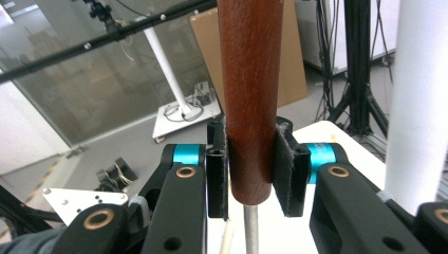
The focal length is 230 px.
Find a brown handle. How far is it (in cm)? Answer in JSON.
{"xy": [249, 17], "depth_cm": 6.6}
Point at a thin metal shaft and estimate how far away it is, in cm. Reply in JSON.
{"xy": [250, 209], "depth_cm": 11.6}
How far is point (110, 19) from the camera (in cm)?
91.7
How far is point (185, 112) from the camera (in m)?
2.27
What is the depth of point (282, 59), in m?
1.79
